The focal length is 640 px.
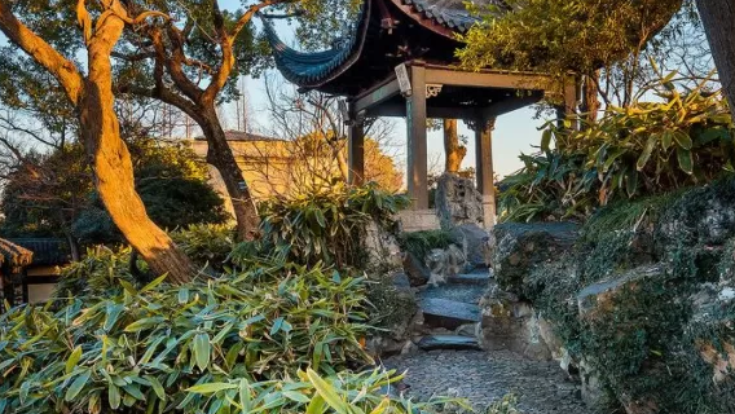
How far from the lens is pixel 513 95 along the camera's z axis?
1088 cm

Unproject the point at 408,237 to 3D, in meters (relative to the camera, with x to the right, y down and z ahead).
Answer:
(0.54, 0.39, 8.56)

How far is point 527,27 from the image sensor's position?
16.5 feet

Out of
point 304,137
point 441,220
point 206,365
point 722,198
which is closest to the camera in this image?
point 722,198

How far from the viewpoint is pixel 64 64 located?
20.7 ft

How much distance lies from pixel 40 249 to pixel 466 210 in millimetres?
9650

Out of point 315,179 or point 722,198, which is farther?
point 315,179

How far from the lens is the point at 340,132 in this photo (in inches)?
554

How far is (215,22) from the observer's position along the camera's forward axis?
412 inches

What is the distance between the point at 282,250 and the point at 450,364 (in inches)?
80.9

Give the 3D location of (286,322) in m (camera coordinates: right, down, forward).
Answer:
(-0.59, 0.83, 4.70)

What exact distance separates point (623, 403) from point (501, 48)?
11.2 ft

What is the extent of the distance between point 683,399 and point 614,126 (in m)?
1.83

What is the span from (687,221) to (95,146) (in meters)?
5.30

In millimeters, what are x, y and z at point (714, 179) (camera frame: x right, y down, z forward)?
(1926, -161, 3570)

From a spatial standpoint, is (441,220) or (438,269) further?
(441,220)

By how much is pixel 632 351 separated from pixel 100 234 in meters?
11.2

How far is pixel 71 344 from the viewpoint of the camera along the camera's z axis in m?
4.79

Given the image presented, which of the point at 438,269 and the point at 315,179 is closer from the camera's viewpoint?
the point at 315,179

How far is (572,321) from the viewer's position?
3808 millimetres

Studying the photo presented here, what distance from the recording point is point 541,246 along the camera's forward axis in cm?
484

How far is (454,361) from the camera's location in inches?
212

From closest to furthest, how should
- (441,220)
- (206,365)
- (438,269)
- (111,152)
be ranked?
1. (206,365)
2. (111,152)
3. (438,269)
4. (441,220)
